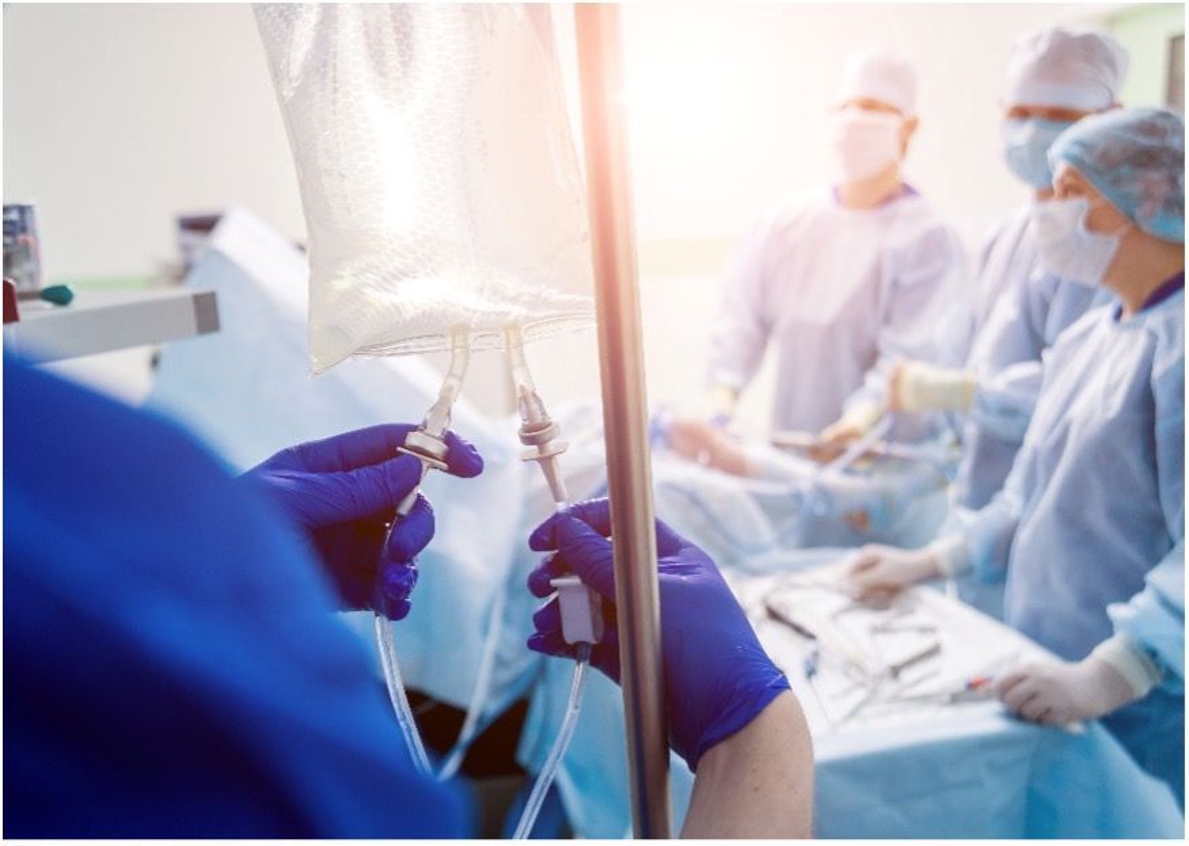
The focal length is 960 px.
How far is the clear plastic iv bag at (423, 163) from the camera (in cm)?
59.8
